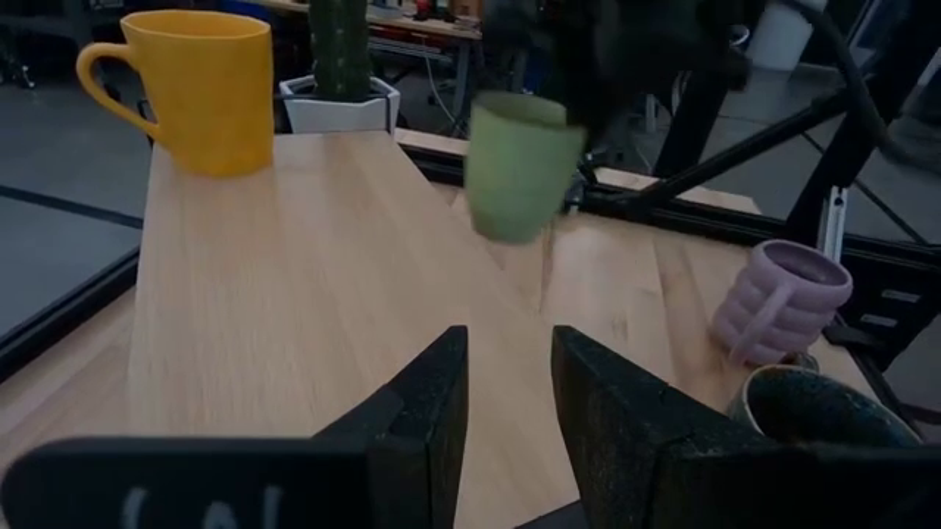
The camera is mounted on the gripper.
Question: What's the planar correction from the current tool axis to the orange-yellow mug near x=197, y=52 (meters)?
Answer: You'd move 0.184 m left and 0.082 m up.

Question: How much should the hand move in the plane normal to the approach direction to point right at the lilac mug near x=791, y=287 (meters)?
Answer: It's 0.265 m right and 0.100 m down in the gripper's frame.

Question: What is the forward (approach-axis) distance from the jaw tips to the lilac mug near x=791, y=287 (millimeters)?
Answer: 285 mm forward.

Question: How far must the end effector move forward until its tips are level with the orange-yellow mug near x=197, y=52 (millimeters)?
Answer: Looks like 227 mm.

